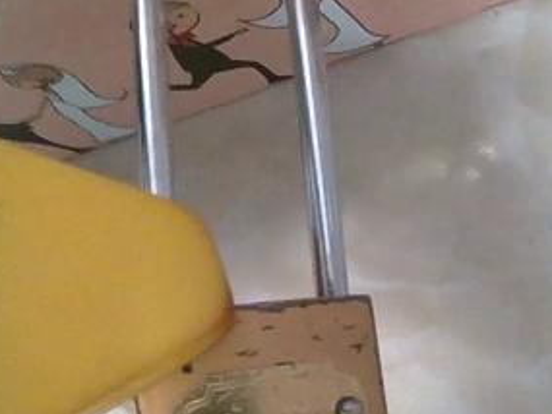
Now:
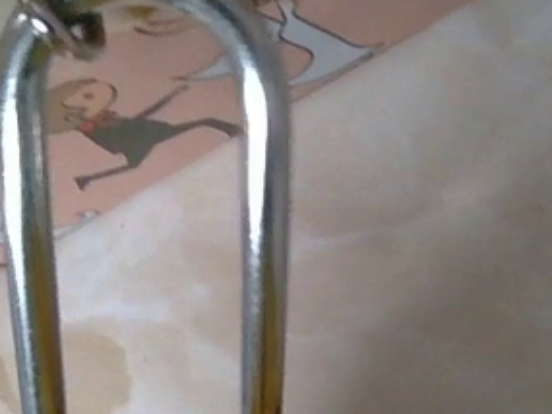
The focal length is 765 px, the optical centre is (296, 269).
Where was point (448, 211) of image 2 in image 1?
[467, 284]
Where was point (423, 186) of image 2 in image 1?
[452, 261]
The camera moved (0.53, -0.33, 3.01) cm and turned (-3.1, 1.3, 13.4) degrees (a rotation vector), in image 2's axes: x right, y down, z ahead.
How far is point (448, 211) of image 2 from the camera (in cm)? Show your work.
In image 1: (467, 284)
Lens distortion: small
Without the rotation = (467, 284) rotated by (3.1, -1.3, -13.4) degrees = (443, 205)
Shift in y = 205 - 211 = -6 px, too small to triangulate
Depth by eye ≈ 10.1 cm
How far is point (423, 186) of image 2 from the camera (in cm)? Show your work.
In image 1: (452, 261)
Lens distortion: small
Without the rotation = (452, 261) rotated by (3.1, -1.3, -13.4) degrees = (424, 186)
Shift in x = 424 - 423 = 1 px, too small to triangulate
Depth by eye ≈ 10.3 cm
